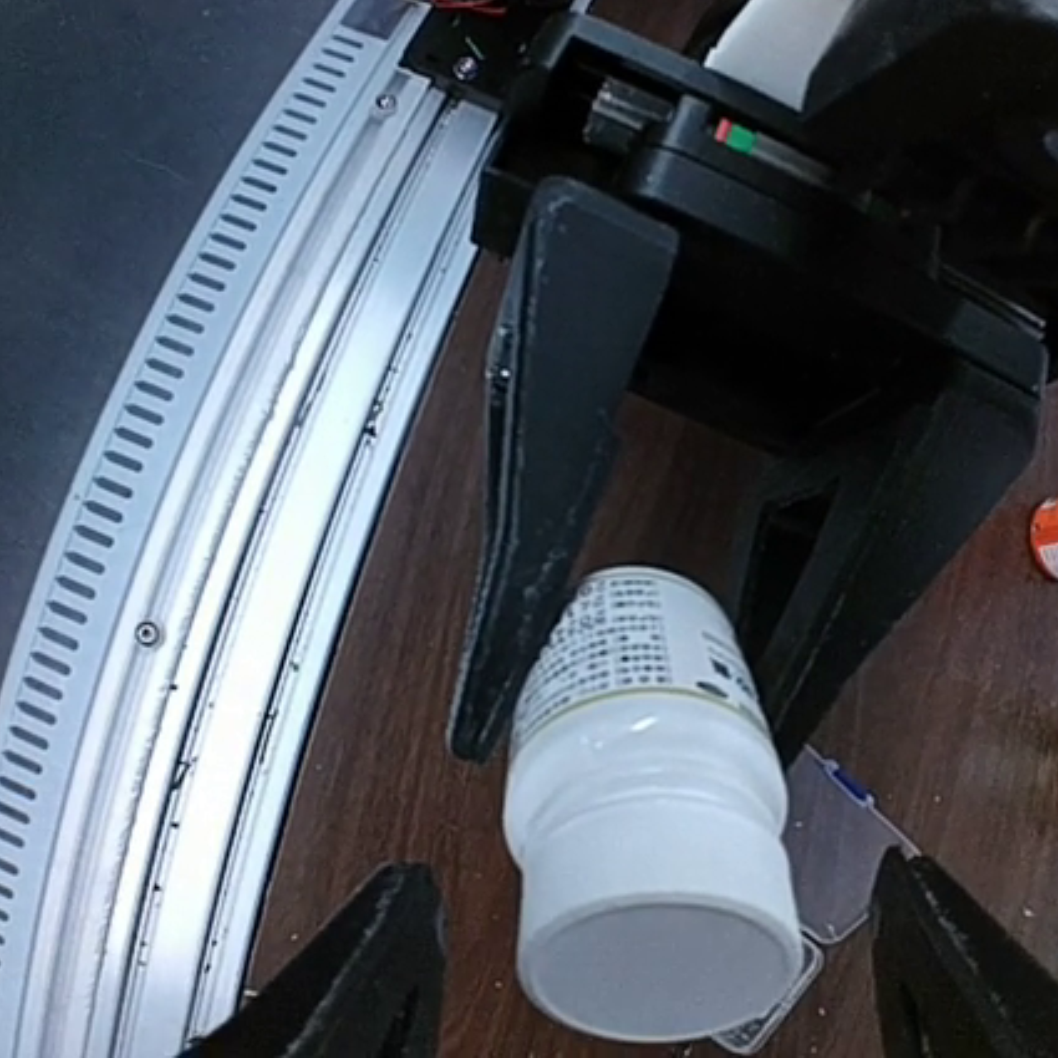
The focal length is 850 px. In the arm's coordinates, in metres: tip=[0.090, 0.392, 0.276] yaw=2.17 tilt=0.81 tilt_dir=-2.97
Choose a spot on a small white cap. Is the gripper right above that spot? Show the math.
Small white cap: pixel (658, 897)
Spot straight below the gripper: (658, 906)
Offset right in the picture: about -0.011 m
Offset up in the picture: about 0.007 m
Picture right, in the arm's axes = (cos(yaw), sin(yaw)) = (cos(2.17), sin(2.17)) = (-0.564, 0.826)
Picture up, in the arm's axes = (-sin(yaw), cos(yaw)) = (-0.826, -0.564)
Move = offset right * picture right + offset up * picture up = -0.011 * (-0.564, 0.826) + 0.007 * (-0.826, -0.564) = (0.000, -0.013) m
Target = tip + move = (0.090, 0.392) + (0.000, -0.013) = (0.090, 0.379) m
Length of the move = sqrt(0.000^2 + (-0.013)^2) = 0.013 m
Lined up (within 0.02 m)? 0.013 < 0.02, so yes
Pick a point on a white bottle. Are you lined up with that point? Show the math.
White bottle: pixel (646, 795)
Spot straight below the gripper: (658, 906)
Offset right in the picture: about -0.009 m
Offset up in the picture: about 0.016 m
Picture right, in the arm's axes = (cos(yaw), sin(yaw)) = (cos(2.17), sin(2.17)) = (-0.564, 0.826)
Picture up, in the arm's axes = (-sin(yaw), cos(yaw)) = (-0.826, -0.564)
Move = offset right * picture right + offset up * picture up = -0.009 * (-0.564, 0.826) + 0.016 * (-0.826, -0.564) = (-0.008, -0.016) m
Target = tip + move = (0.090, 0.392) + (-0.008, -0.016) = (0.082, 0.376) m
Length of the move = sqrt((-0.008)^2 + (-0.016)^2) = 0.018 m
Lined up (within 0.02 m)? 0.018 < 0.02, so yes
